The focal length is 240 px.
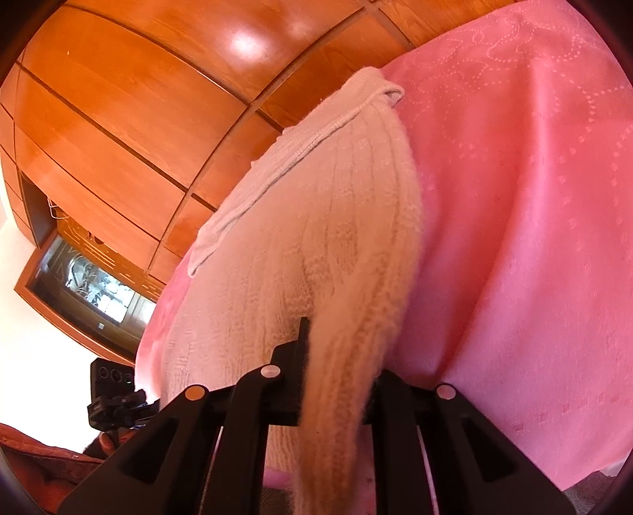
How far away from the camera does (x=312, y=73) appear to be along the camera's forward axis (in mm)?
427

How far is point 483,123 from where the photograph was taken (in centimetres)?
11.5

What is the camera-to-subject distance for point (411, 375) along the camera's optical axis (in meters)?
0.091

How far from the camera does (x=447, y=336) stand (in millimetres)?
88

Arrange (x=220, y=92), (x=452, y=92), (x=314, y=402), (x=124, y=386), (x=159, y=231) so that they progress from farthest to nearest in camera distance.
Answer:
(x=159, y=231) > (x=220, y=92) > (x=124, y=386) > (x=452, y=92) > (x=314, y=402)

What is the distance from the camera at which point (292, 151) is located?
0.293 m

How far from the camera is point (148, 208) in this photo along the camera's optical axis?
29.63 inches

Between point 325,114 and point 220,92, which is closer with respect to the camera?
point 325,114

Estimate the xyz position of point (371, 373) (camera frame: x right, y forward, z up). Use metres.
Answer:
(0.020, 0.083, -0.040)

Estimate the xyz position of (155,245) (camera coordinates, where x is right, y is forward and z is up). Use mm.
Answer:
(-703, 910, 92)

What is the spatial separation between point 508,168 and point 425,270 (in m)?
0.074

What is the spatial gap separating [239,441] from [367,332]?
0.202 ft

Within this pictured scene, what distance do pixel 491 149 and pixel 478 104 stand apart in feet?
0.210

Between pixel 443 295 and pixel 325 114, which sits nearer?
pixel 443 295

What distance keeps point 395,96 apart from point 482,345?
0.827ft

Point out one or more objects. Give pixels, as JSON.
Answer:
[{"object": "glass-fronted cabinet", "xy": [91, 285]}, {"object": "pink cloth", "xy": [514, 237]}]

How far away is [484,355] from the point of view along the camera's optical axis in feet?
0.237

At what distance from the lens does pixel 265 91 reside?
1.517ft
